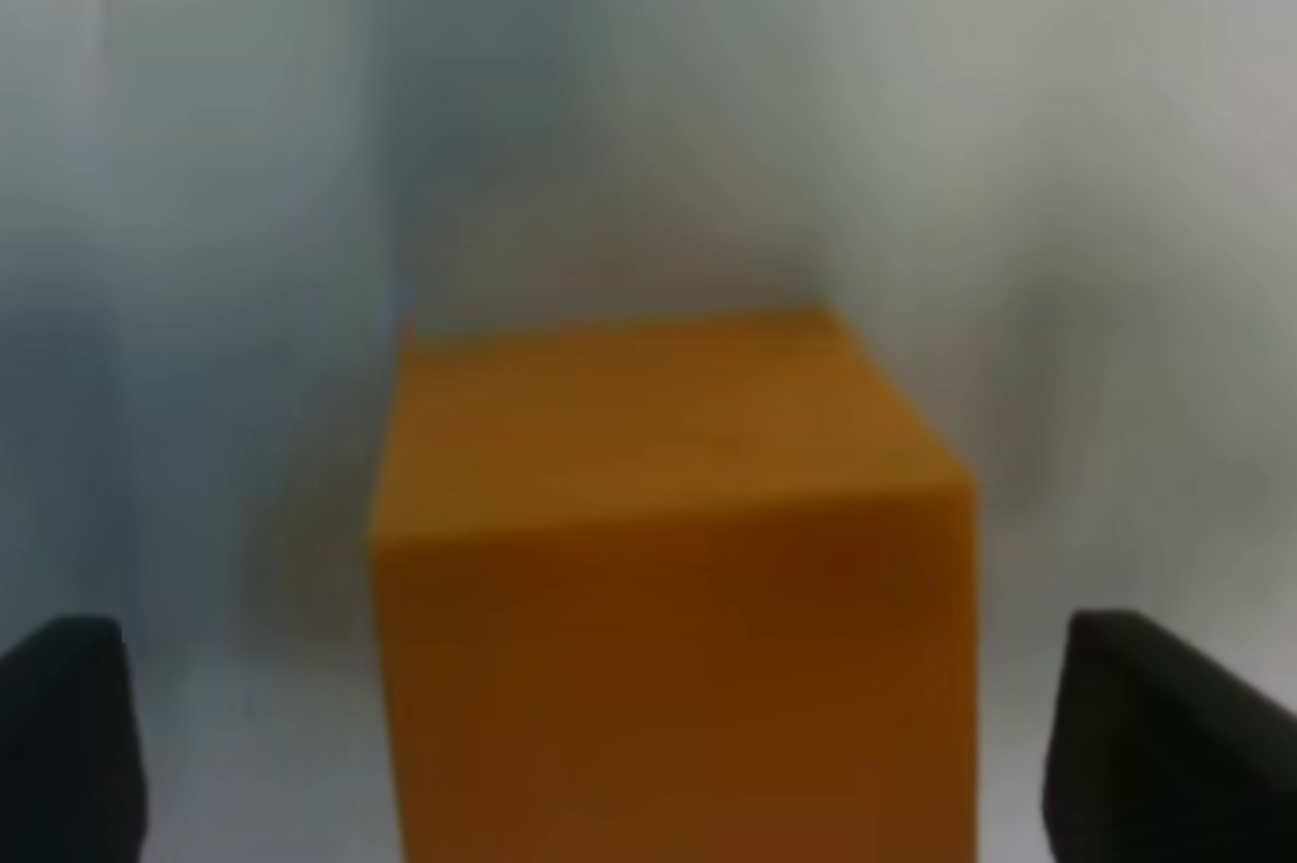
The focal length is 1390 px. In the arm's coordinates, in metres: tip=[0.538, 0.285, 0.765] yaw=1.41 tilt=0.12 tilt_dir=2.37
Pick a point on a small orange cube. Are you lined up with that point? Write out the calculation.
Small orange cube: pixel (669, 565)
Where the gripper would land: (613, 660)
Offset right in the picture: about 0.000 m
Offset up in the picture: about 0.022 m
Picture right, in the arm's axes = (cos(yaw), sin(yaw)) = (cos(1.41), sin(1.41)) = (0.160, 0.987)
Picture up, in the arm's axes = (-sin(yaw), cos(yaw)) = (-0.987, 0.160)
Move = offset right * picture right + offset up * picture up = 0.000 * (0.160, 0.987) + 0.022 * (-0.987, 0.160) = (-0.022, 0.004) m
Target = tip + move = (0.538, 0.285) + (-0.022, 0.004) = (0.516, 0.289) m
Length of the move = sqrt((-0.022)^2 + 0.004^2) = 0.022 m
Lined up (within 0.02 m)? 0.022 >= 0.02, so no
